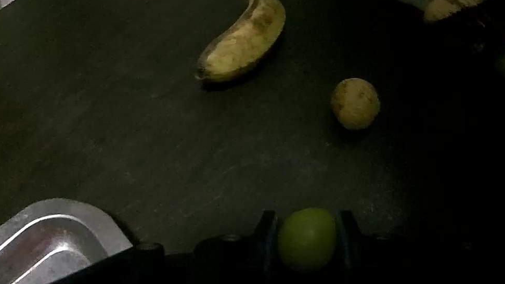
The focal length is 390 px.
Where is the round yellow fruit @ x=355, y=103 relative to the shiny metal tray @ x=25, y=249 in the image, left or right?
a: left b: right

b

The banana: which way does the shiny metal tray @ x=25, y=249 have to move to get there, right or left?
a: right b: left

a

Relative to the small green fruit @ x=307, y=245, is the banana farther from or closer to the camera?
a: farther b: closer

a

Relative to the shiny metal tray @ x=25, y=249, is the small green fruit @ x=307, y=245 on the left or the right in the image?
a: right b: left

a

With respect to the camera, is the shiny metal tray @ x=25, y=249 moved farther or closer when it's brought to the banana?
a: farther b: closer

a

